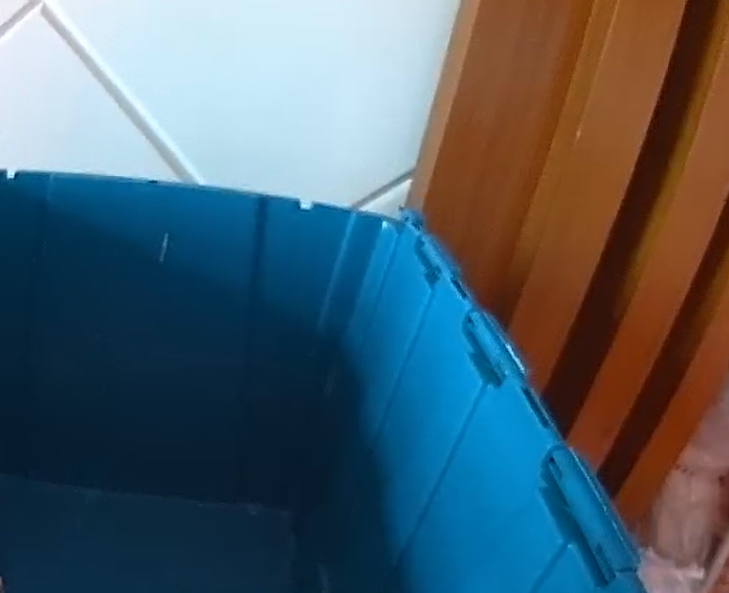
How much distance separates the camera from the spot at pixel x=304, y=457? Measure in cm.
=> 55.6 centimetres
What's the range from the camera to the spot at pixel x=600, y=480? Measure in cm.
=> 85.1 centimetres
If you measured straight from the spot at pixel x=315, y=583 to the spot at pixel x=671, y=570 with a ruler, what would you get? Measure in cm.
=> 69.7 centimetres
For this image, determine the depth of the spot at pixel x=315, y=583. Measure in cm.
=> 44.9 centimetres
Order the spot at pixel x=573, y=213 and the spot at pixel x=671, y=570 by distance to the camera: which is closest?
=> the spot at pixel x=573, y=213
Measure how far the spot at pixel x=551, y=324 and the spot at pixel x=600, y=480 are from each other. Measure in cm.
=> 29.2 centimetres
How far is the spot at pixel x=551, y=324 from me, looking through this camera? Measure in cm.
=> 70.9 centimetres
